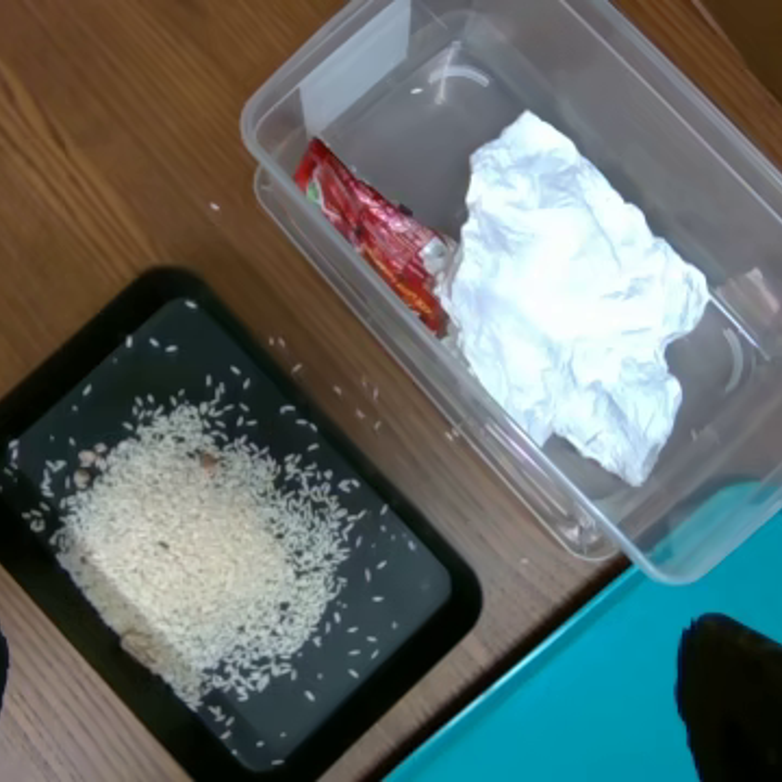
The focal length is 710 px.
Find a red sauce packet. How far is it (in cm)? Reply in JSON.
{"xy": [394, 242], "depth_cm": 42.8}
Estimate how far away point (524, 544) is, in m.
0.430
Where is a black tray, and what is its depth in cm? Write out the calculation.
Position in the image: (161, 344)
Opposite edges: (85, 655), (333, 428)
Size in the image = √((333 − 85)² + (655 − 428)²) = 336 px
Real size ≈ 19.9 cm
Depth = focal length × real size / size in the image = 710 × 19.9 / 336 = 42.1 cm
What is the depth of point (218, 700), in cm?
41.5
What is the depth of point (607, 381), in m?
0.418
